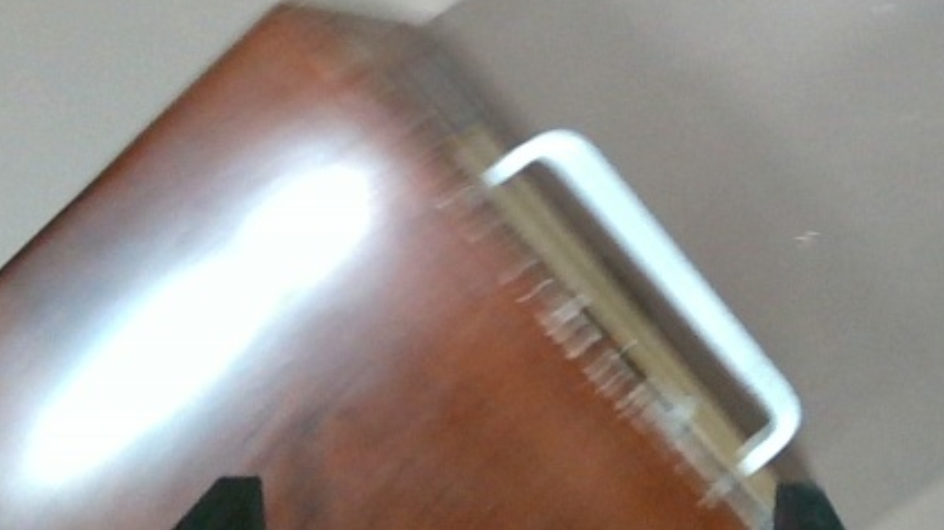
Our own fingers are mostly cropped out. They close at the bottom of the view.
how much further does the gripper need to advance to be level with the handle Roughly 195 mm.
Estimate the sideways and vertical offset of the handle from the gripper's line of sight. Go 6 mm to the right and 65 mm up.
